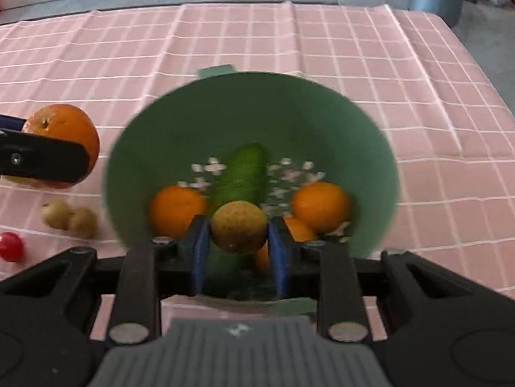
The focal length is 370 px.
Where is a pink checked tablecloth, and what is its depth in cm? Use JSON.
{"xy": [395, 50], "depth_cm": 47.4}
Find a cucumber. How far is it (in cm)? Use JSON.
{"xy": [243, 172], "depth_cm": 28.5}
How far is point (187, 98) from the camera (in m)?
0.30
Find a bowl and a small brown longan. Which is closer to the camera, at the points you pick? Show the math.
Bowl: pixel (246, 105), depth ≈ 31.8 cm
Small brown longan: pixel (238, 227), depth ≈ 13.9 cm
Comparison: 13.9 < 31.8
Closer: small brown longan
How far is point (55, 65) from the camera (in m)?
0.49
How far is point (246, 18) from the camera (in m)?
0.55
